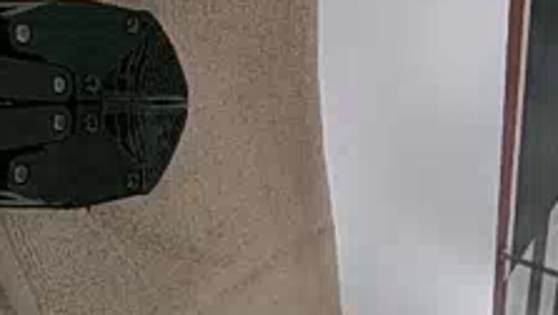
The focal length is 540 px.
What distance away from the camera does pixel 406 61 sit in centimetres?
41.0

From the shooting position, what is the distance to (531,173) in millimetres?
3721

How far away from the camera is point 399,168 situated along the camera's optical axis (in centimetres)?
44.3

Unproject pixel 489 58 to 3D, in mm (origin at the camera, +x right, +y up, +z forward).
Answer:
(217, 102, 530)

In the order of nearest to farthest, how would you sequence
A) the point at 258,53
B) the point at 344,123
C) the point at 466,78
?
the point at 258,53, the point at 344,123, the point at 466,78

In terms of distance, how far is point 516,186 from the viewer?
11.524ft

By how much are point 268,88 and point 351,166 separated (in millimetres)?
106

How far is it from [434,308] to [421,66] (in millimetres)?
283

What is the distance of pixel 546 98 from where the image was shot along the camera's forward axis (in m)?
3.617

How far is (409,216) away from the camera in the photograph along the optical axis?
1.566ft

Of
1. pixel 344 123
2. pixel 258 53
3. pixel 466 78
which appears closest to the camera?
pixel 258 53

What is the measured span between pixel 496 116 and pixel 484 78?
7.4 centimetres

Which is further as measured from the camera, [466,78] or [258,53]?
[466,78]

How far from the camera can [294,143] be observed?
0.338 m

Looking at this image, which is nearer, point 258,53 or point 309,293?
point 258,53

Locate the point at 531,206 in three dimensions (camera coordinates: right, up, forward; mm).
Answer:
(1894, -377, 3881)

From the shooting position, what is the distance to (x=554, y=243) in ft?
15.087

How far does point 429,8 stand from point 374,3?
7.8 cm

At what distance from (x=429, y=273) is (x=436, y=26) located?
25.3cm

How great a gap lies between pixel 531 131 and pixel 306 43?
363.7 centimetres

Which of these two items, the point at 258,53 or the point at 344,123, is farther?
the point at 344,123

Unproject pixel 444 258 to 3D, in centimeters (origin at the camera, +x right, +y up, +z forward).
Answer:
(17.4, -10.7, 56.2)

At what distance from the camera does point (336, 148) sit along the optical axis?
37.0 cm
